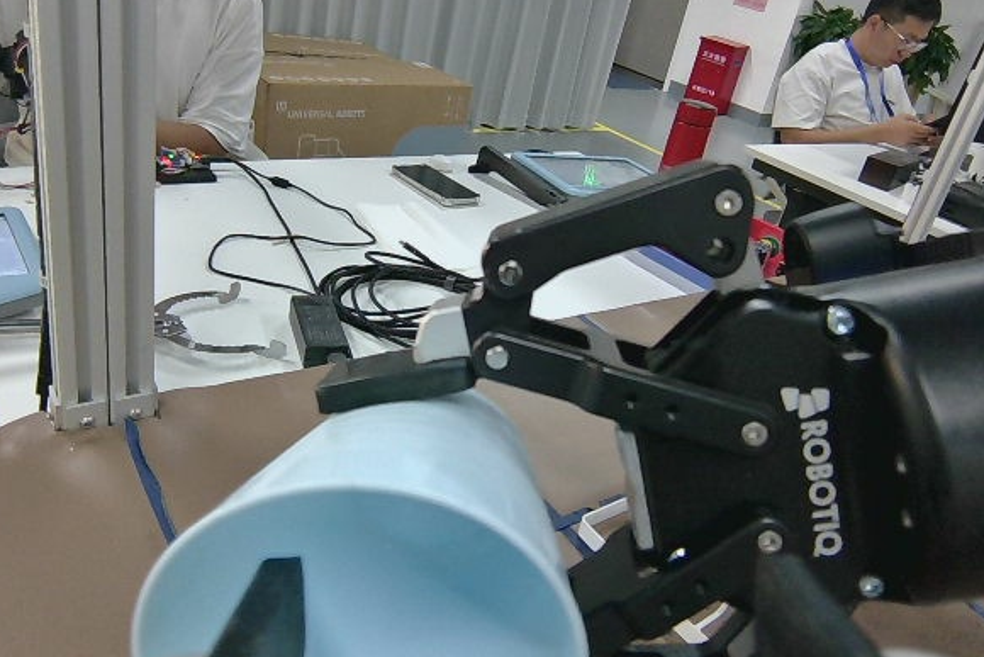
1. Left or right of the gripper: the white cup at (408,506)? Use a full sentence.
To line up with the white cup at (408,506), the gripper must shift left.
2. Estimate the distance from the camera to the white cup at (408,506). Round it. Use a full sentence.
The camera's distance to the white cup at (408,506) comes out to 14 centimeters.
